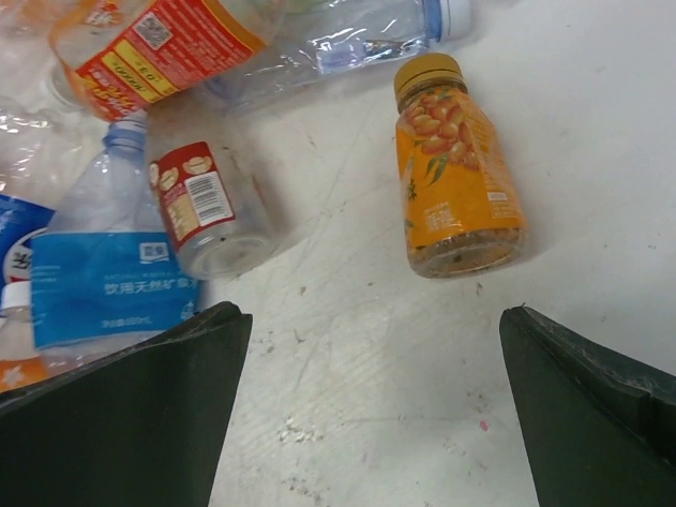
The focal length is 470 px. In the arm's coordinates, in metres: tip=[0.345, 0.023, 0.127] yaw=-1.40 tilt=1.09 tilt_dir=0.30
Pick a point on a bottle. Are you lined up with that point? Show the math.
Bottle: pixel (466, 225)
Spot straight below the gripper: (424, 330)
Offset right in the picture ≈ 0.028 m
Offset up in the picture ≈ 0.044 m
Picture right, in the arm's axes = (cos(yaw), sin(yaw)) = (cos(-1.40), sin(-1.40)) = (0.170, -0.985)
Picture up, in the arm's axes = (-sin(yaw), cos(yaw)) = (0.985, 0.170)
Move = offset right · picture right + offset up · picture up = 0.028 · (0.170, -0.985) + 0.044 · (0.985, 0.170) = (0.048, -0.020) m
Goal = tip + move = (0.345, 0.023) + (0.048, -0.020) = (0.393, 0.003) m
Distance to move = √(0.048² + (-0.020)²) = 0.052 m
Lined up (within 0.02 m)? 0.052 ≥ 0.02, so no
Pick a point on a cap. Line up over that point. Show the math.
Cap: pixel (431, 66)
Spot straight below the gripper: (424, 330)
Offset right in the picture ≈ 0.011 m
Offset up in the picture ≈ 0.142 m
Picture right, in the arm's axes = (cos(yaw), sin(yaw)) = (cos(-1.40), sin(-1.40)) = (0.170, -0.985)
Picture up, in the arm's axes = (-sin(yaw), cos(yaw)) = (0.985, 0.170)
Move = offset right · picture right + offset up · picture up = 0.011 · (0.170, -0.985) + 0.142 · (0.985, 0.170) = (0.142, 0.013) m
Goal = tip + move = (0.345, 0.023) + (0.142, 0.013) = (0.487, 0.036) m
Distance to move = √(0.142² + 0.013²) = 0.143 m
Lined up before the move (within 0.02 m)? 0.143 ≥ 0.02, so no
